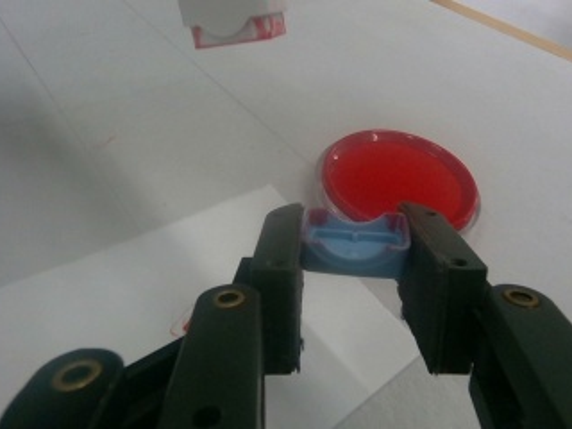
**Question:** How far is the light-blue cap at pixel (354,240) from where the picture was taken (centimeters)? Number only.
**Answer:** 7.9

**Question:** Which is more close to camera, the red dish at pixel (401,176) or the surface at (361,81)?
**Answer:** red dish at pixel (401,176)

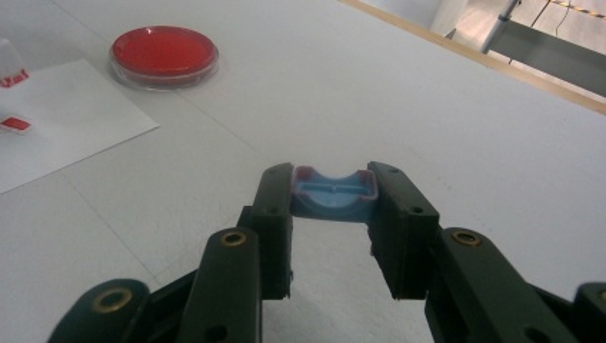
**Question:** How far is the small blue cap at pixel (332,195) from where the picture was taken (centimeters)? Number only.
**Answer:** 8.0

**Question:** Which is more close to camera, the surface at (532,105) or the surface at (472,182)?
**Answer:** surface at (472,182)

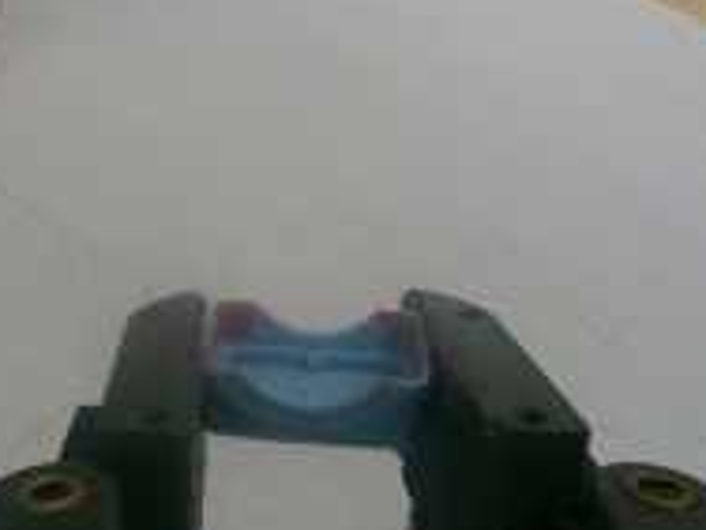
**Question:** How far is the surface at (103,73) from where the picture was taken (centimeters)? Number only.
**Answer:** 25.0

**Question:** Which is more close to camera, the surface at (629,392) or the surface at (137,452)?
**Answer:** surface at (137,452)

